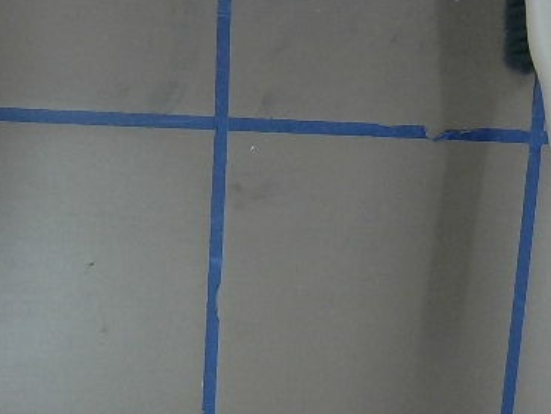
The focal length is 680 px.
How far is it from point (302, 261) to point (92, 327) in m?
0.169

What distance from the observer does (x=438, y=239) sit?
52.4 centimetres

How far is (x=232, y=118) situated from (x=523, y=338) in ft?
0.939

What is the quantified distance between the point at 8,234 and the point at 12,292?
0.044 meters

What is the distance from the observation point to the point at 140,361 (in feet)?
1.724

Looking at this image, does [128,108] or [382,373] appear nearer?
[128,108]

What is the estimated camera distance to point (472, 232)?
1.721ft

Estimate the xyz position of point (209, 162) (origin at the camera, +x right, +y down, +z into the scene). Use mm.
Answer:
(-49, -33, 506)

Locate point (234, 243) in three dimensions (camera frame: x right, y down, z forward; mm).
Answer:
(-31, 28, 516)

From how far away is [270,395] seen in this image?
0.535m

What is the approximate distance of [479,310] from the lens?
53.4 cm

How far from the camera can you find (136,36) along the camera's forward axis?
490mm

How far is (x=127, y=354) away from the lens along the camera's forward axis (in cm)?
52.4

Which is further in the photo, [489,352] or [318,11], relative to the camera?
[489,352]

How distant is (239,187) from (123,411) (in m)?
0.198

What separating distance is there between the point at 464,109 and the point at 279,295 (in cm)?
19.8

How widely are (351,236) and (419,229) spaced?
5.2 centimetres

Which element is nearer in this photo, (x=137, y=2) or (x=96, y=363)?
(x=137, y=2)

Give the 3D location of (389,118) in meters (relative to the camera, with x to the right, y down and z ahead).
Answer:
(0.085, -0.066, 0.509)

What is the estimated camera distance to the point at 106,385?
52.7 cm

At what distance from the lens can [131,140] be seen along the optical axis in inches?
19.72
